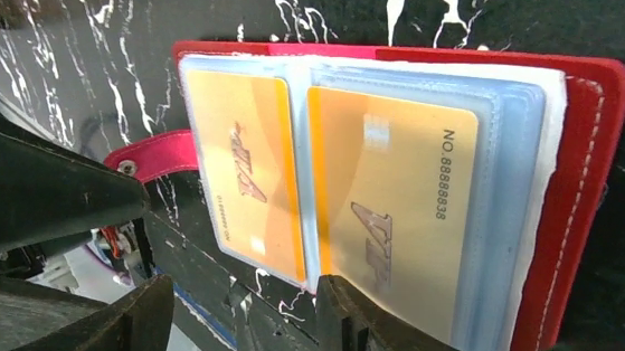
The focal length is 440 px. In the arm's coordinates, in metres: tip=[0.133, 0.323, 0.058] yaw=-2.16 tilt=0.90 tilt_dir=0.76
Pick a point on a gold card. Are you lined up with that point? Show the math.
Gold card: pixel (393, 159)
Where the gripper would land if lowered straight down: (313, 241)
Gap right in the image ~ 0.025 m
Gap up in the image ~ 0.048 m
Image right, in the arm's axes = (cos(yaw), sin(yaw)) = (cos(-2.16), sin(-2.16)) = (-0.556, -0.831)
Image up, in the arm's axes = (-sin(yaw), cos(yaw)) = (0.831, -0.556)
Move = gap right * image right + gap up * image up = 0.025 * (-0.556, -0.831) + 0.048 * (0.831, -0.556) = (0.026, -0.047) m
New position = tip + move = (0.133, 0.323) + (0.026, -0.047) = (0.159, 0.276) m
Distance to move = sqrt(0.026**2 + (-0.047)**2) = 0.054 m
Lined up (within 0.02 m)? 0.054 >= 0.02, so no
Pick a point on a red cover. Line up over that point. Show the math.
Red cover: pixel (596, 78)
Where the gripper would land if lowered straight down: (313, 241)
Gap right in the image ~ 0.061 m
Gap up in the image ~ 0.080 m
Image right, in the arm's axes = (cos(yaw), sin(yaw)) = (cos(-2.16), sin(-2.16)) = (-0.556, -0.831)
Image up, in the arm's axes = (-sin(yaw), cos(yaw)) = (0.831, -0.556)
Move = gap right * image right + gap up * image up = 0.061 * (-0.556, -0.831) + 0.080 * (0.831, -0.556) = (0.033, -0.095) m
New position = tip + move = (0.133, 0.323) + (0.033, -0.095) = (0.166, 0.228) m
Distance to move = sqrt(0.033**2 + (-0.095)**2) = 0.101 m
Lined up before moving (within 0.02 m)? 0.101 >= 0.02, so no
